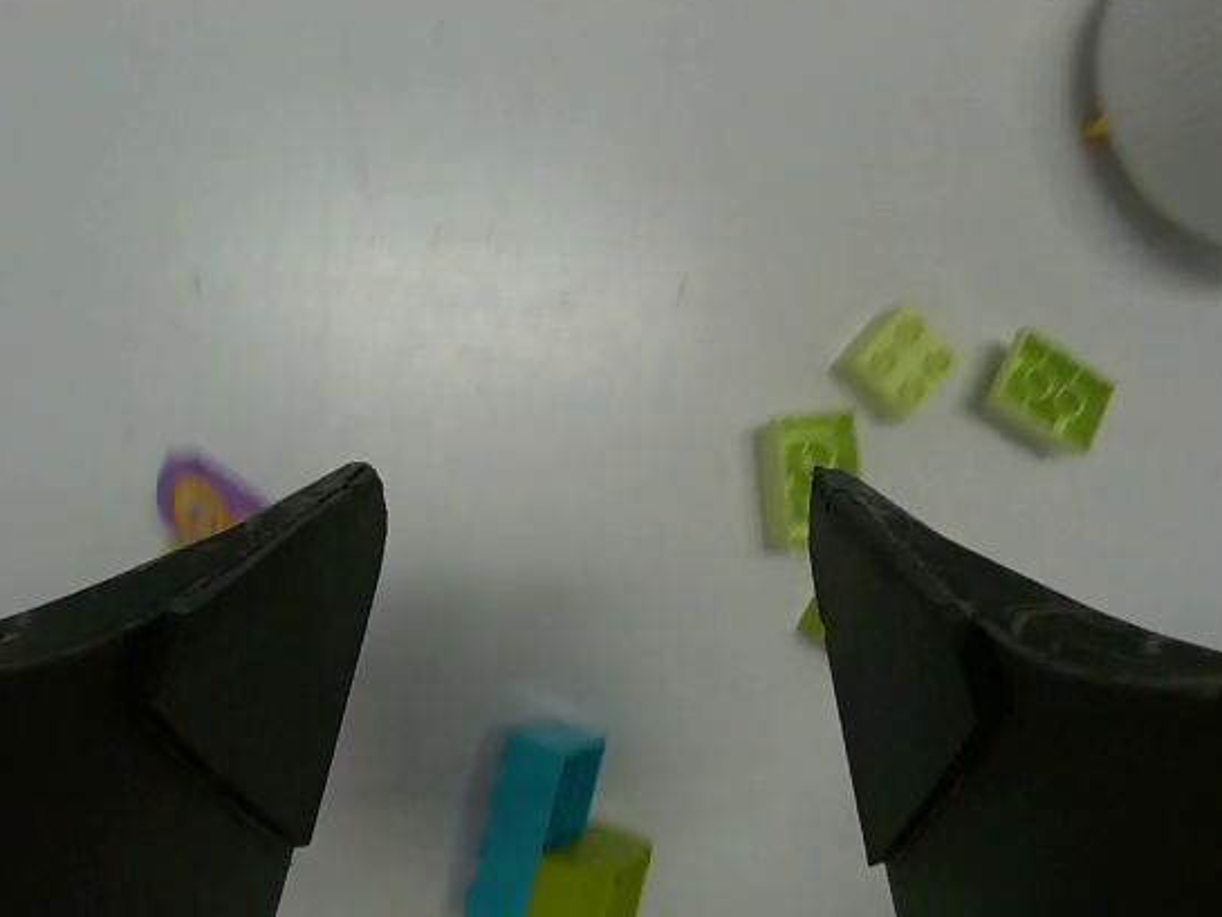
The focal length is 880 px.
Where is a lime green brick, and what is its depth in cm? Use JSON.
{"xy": [1048, 395], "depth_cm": 34.2}
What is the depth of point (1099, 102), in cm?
38.1
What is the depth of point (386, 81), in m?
0.30
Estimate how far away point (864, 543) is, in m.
0.11
